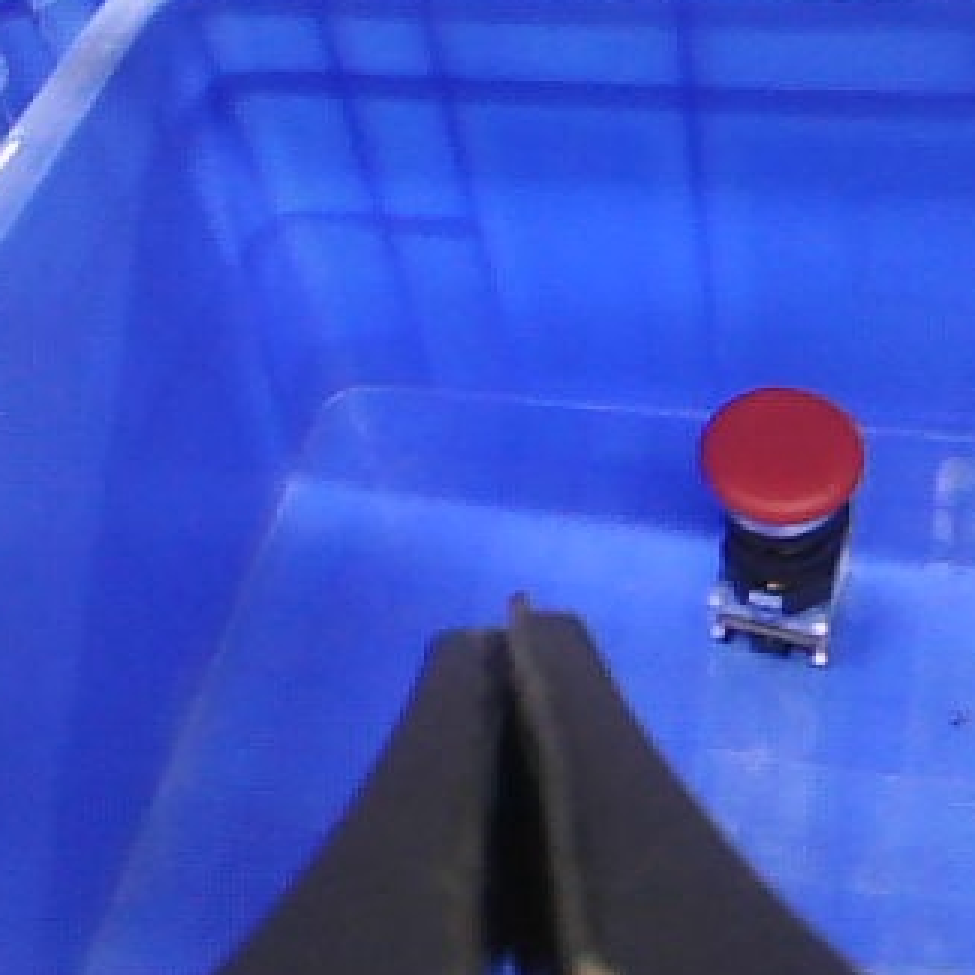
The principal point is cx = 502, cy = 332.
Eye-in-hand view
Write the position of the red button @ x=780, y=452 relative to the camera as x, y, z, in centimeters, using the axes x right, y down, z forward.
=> [6.6, 2.8, 34.8]
